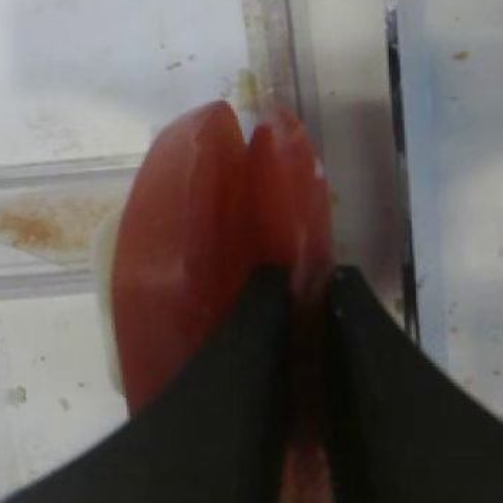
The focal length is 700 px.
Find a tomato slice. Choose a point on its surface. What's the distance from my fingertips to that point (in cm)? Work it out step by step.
Where the fingertips would meet: pixel (308, 315), depth ≈ 12.1 cm
Tomato slice: pixel (184, 248), depth ≈ 11.4 cm
Ahead = object depth − fingertip depth = 11.4 − 12.1 = -0.7 cm
Right of the fingertips ≈ -2.0 cm
Down from the fingertips ≈ -1.3 cm
Straight-line distance = √(ahead² + right² + down²) = √((-0.7)² + (-2.0)² + (-1.3)²) = 2.5 cm
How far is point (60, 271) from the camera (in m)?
0.194
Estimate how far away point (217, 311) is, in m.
0.117
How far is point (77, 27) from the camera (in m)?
0.179
